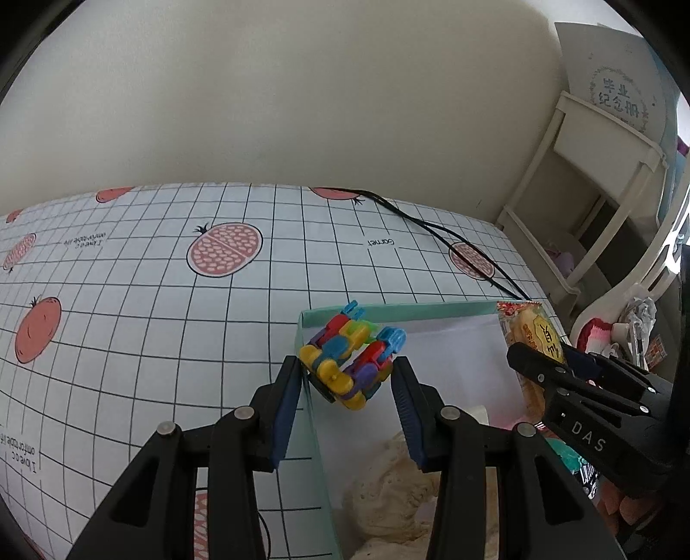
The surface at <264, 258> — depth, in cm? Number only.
20.7

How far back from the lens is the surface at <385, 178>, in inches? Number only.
15.1

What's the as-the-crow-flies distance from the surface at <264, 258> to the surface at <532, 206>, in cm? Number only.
51.3

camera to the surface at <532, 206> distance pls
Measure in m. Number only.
0.414

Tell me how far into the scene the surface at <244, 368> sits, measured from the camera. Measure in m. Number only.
0.147

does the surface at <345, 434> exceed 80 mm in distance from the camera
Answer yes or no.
yes

